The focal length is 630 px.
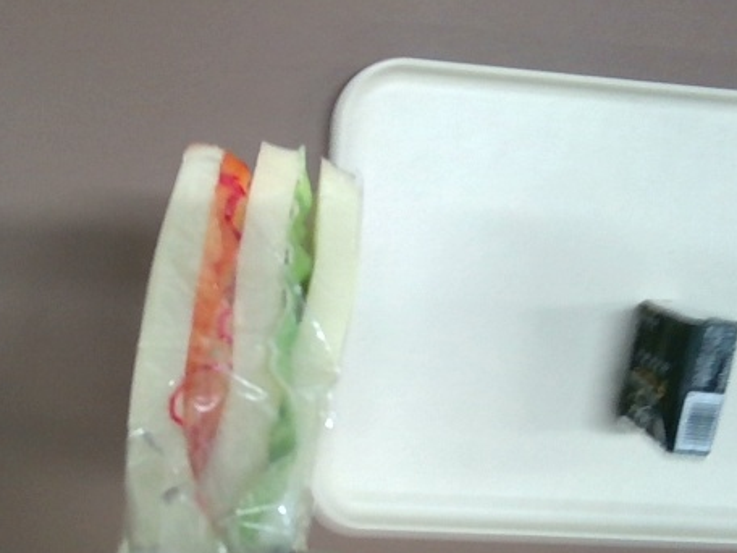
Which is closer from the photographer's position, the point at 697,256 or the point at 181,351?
the point at 181,351

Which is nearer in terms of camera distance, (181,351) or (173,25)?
(181,351)

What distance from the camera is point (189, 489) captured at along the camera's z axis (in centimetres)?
11.7

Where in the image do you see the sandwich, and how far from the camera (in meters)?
[238,367], 0.127 meters

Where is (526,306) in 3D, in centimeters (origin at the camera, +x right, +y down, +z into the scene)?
(9.0, 1.8, 37.2)

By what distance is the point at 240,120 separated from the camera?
339 mm

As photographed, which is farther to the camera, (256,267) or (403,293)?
(403,293)

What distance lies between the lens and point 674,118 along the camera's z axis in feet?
1.212

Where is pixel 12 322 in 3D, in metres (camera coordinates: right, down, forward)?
(-0.201, 0.026, 0.335)

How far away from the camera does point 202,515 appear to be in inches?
4.53

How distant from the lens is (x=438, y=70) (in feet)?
1.140

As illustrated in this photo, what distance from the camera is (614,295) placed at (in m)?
0.378

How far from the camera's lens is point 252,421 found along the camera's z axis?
124 mm

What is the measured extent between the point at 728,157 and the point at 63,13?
371mm

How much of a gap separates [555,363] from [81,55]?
315mm

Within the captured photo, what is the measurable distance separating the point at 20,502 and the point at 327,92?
0.297 metres

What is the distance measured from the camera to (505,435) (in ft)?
1.250

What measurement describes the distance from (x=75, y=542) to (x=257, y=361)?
1.021ft
